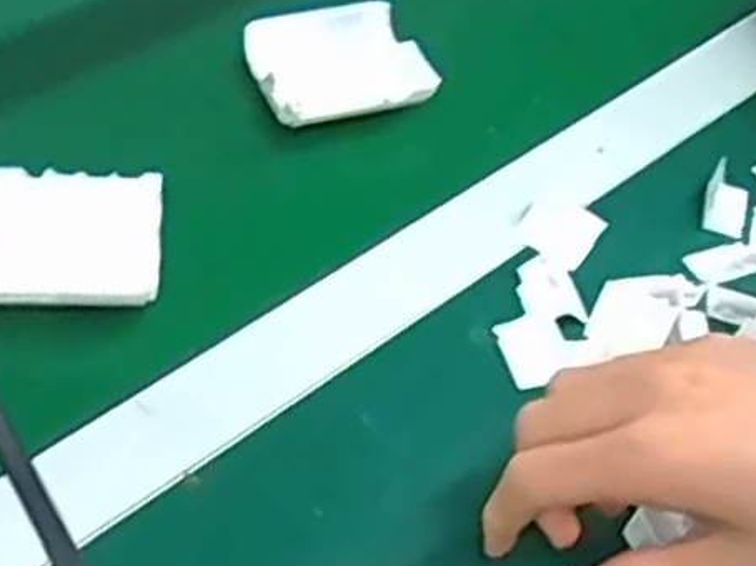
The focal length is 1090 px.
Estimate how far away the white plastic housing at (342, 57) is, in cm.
54.6
